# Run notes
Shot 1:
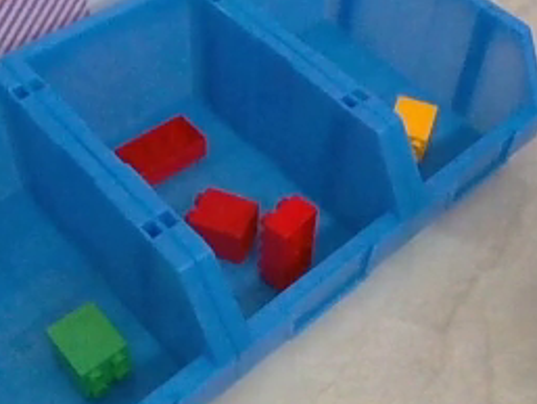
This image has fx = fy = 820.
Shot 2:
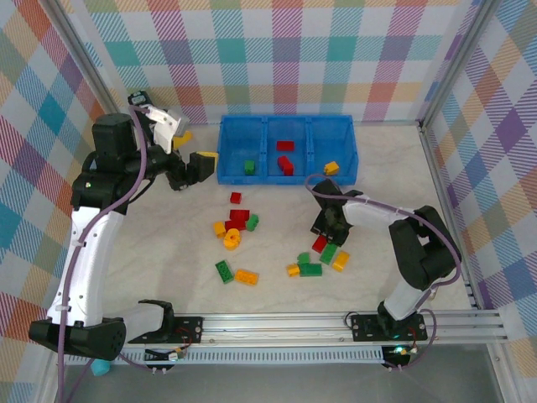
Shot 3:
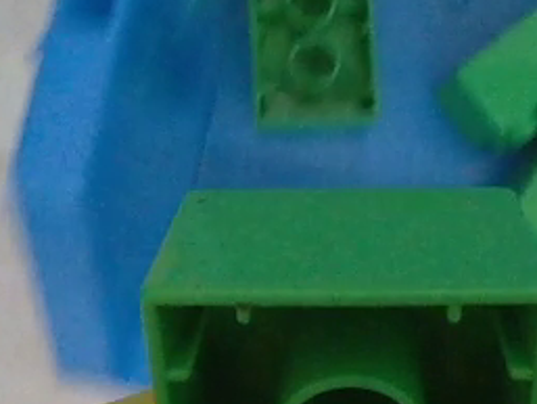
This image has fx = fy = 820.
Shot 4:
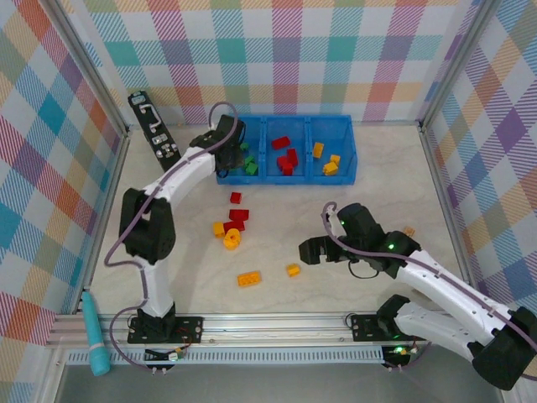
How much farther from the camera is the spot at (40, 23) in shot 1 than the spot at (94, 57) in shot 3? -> 540 millimeters
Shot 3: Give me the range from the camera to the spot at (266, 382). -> around 84 millimeters
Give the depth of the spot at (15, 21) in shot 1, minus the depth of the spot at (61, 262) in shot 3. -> 511 millimeters
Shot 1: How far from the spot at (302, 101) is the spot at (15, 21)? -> around 249 millimeters
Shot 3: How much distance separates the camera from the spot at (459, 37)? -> around 230 millimeters
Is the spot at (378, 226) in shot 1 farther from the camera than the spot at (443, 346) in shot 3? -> yes
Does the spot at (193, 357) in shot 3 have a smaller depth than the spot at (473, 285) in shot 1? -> yes
